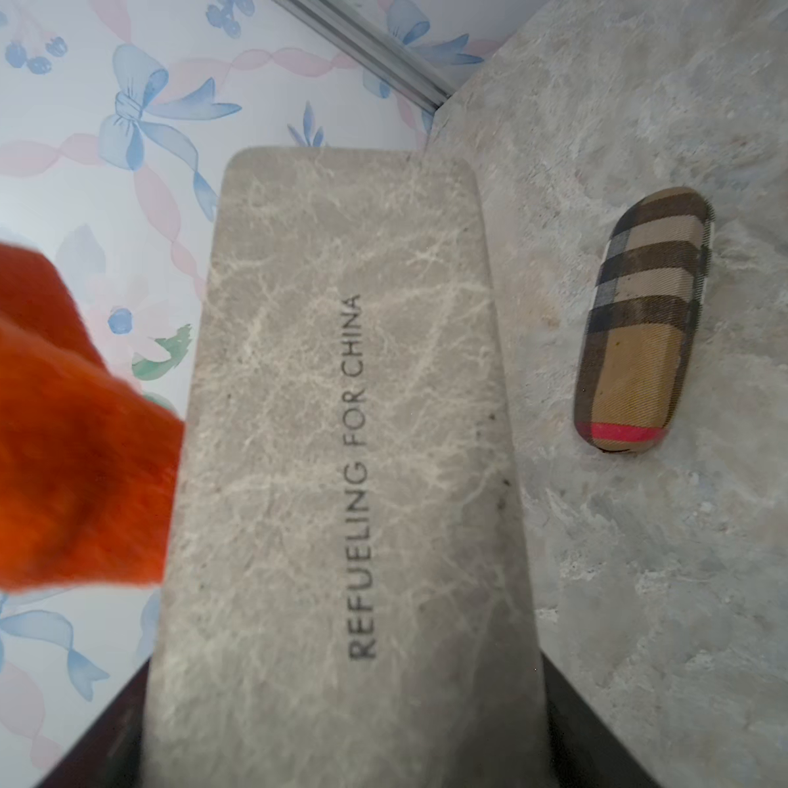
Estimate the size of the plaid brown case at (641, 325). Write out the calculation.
Real span ≈ 16.1 cm
Opposite edges: (612, 451), (674, 188)
Span in pixels = √((674 − 612)² + (451 − 188)²) = 270 px
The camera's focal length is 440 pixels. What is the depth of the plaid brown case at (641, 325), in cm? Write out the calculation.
Distance from the camera = focal length × real span ÷ span in pixels = 440 × 16.1 ÷ 270 = 26.2 cm
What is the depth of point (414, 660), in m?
0.07
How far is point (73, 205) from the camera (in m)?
0.52
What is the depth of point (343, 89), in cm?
67.5
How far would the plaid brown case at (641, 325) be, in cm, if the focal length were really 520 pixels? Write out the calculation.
Distance from the camera = focal length × real span ÷ span in pixels = 520 × 16.1 ÷ 270 = 31.0 cm
